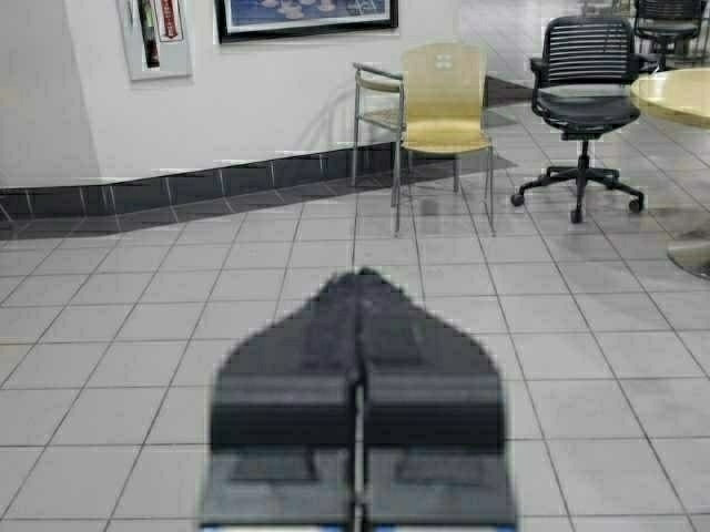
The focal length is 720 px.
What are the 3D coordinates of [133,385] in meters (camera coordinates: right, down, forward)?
(-0.771, 0.412, 2.178)

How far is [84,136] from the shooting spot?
3.25 m

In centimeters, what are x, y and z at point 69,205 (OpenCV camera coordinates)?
(-150.4, -20.9, 338.7)

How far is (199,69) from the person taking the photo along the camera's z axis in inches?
129.70

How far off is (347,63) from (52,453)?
228.0 centimetres

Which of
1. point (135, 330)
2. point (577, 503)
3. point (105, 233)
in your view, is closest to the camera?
point (577, 503)

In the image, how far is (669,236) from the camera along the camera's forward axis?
9.780 feet

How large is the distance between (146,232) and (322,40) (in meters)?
1.22

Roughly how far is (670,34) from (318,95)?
120.74 inches

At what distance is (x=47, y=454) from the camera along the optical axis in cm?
190.5

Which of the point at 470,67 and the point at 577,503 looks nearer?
the point at 577,503

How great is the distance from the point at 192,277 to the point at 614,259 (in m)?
1.64

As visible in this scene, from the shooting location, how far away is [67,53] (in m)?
3.10

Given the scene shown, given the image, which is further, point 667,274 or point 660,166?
point 660,166

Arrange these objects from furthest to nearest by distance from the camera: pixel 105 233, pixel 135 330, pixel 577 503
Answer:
pixel 105 233, pixel 135 330, pixel 577 503

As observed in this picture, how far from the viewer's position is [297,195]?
354.6cm

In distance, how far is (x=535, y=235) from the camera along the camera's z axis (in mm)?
3026

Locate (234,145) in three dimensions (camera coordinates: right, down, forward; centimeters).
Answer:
(-74.1, -50.5, 348.3)

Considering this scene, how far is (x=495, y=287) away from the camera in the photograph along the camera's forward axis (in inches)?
103.13

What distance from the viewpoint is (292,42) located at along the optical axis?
3389 millimetres

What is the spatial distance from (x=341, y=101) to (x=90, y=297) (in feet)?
5.09

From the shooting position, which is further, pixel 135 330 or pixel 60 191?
pixel 60 191

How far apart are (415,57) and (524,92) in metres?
2.48
